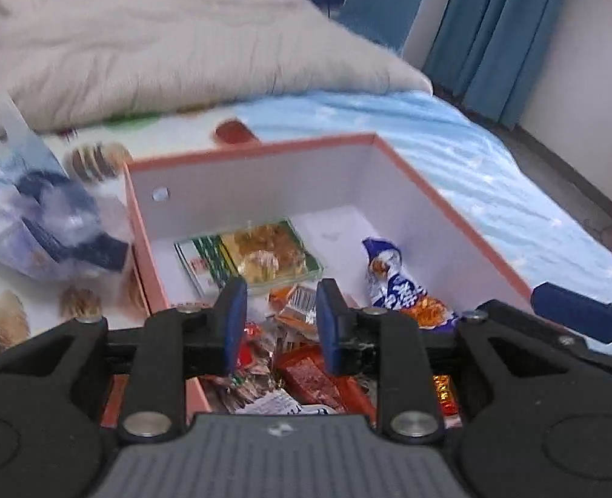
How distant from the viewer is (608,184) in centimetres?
190.3

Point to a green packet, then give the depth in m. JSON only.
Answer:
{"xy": [250, 255], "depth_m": 0.513}

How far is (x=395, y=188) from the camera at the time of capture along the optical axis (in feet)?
1.77

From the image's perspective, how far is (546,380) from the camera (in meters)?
0.07

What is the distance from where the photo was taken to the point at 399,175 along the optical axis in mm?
527

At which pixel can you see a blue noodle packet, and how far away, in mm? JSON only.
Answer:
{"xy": [395, 289], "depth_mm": 463}

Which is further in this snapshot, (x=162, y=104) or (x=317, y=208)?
(x=162, y=104)

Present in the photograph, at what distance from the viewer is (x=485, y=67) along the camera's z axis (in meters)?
2.09

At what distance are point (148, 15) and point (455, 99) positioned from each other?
6.401 ft

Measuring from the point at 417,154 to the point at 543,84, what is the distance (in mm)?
1761

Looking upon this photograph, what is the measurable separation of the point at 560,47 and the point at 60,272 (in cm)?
234.6

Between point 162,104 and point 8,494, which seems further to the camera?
point 162,104

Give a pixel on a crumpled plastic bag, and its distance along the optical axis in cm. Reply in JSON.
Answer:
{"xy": [41, 222], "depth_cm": 37.5}

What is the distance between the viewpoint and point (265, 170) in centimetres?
50.5

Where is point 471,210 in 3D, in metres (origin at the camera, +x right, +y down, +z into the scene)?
(0.260, -0.056, 0.681)

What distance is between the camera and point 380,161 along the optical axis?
0.55 meters

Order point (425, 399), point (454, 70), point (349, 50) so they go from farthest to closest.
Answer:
point (454, 70) → point (349, 50) → point (425, 399)

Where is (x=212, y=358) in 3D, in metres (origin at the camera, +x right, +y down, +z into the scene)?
(-0.020, 0.024, 0.096)

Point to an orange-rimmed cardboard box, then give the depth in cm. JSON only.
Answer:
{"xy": [259, 149], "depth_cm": 48.3}

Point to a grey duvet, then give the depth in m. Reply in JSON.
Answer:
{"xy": [162, 58], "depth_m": 0.689}

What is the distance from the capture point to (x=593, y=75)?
177.0 centimetres

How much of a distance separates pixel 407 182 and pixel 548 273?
287 mm
